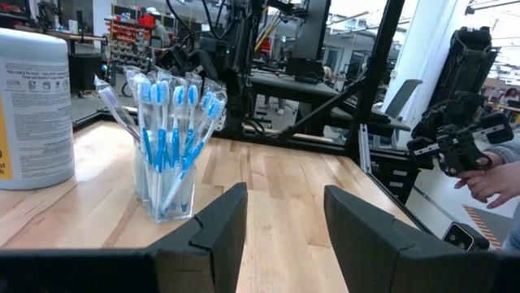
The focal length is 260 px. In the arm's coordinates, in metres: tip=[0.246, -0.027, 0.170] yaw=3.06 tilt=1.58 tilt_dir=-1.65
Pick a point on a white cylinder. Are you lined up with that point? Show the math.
White cylinder: pixel (36, 147)
Going straight down, the gripper lands: below the picture
Gap right in the picture ~ -0.269 m
Gap up in the picture ~ 0.198 m
Picture right, in the arm's axes = (cos(yaw), sin(yaw)) = (cos(3.06), sin(3.06)) = (-0.997, 0.082)
Picture up, in the arm's axes = (-sin(yaw), cos(yaw)) = (-0.082, -0.997)
Move = gap right * picture right + gap up * picture up = -0.269 * (-0.997, 0.082) + 0.198 * (-0.082, -0.997) = (0.252, -0.219) m
Goal = tip + move = (0.246, -0.027) + (0.252, -0.219) = (0.498, -0.246) m
Length of the move = sqrt(0.252**2 + (-0.219)**2) = 0.334 m
Lined up (within 0.02 m)? 0.334 >= 0.02, so no
